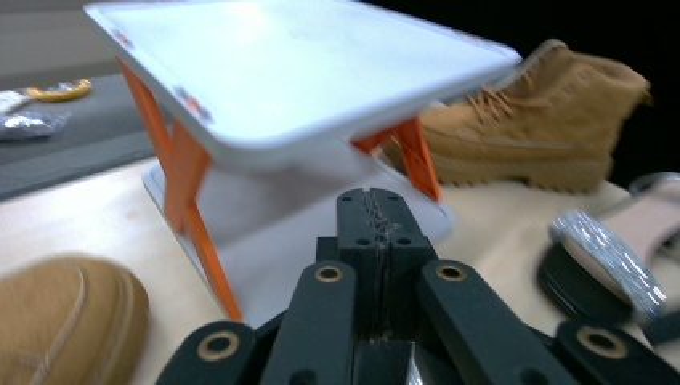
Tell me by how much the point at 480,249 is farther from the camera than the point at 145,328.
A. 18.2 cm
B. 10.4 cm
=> B.
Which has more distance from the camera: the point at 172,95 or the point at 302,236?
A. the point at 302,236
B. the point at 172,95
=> A.
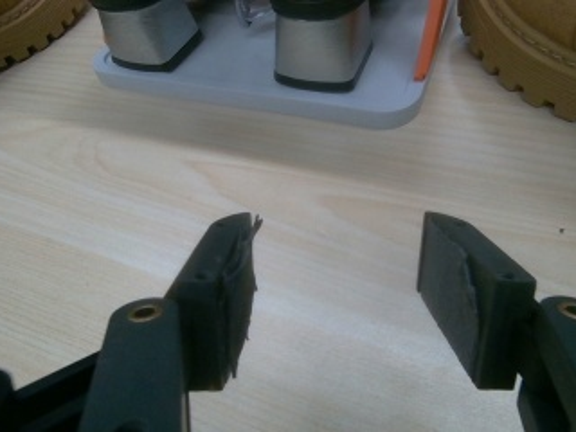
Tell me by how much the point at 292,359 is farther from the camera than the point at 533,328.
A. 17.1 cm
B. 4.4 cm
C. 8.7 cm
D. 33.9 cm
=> C.
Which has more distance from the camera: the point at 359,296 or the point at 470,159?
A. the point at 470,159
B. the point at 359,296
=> A.
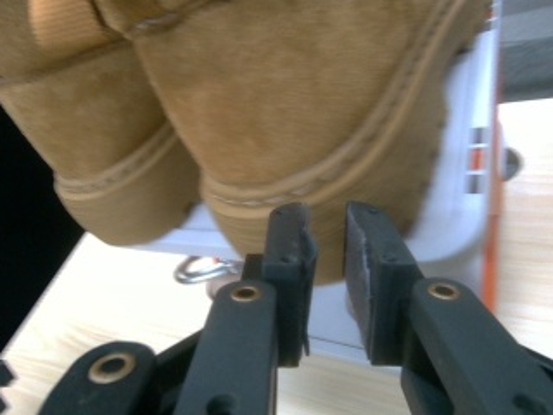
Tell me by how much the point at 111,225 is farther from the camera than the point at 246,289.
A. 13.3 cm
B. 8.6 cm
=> A.
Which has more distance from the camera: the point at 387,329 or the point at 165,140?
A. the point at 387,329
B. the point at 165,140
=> B.
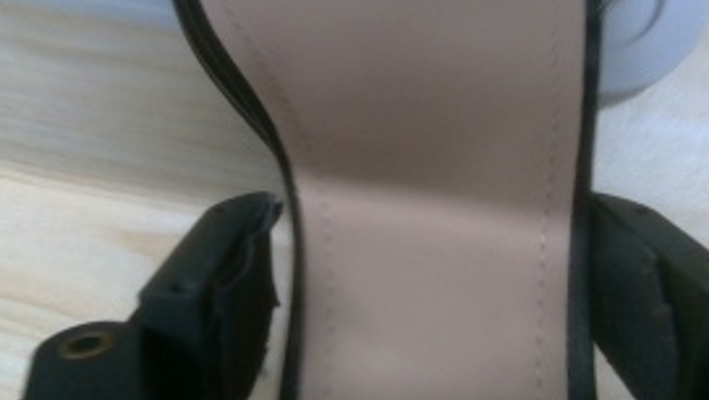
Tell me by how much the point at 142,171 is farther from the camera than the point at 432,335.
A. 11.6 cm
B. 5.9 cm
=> B.
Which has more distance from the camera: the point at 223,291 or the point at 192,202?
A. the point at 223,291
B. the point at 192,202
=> B.
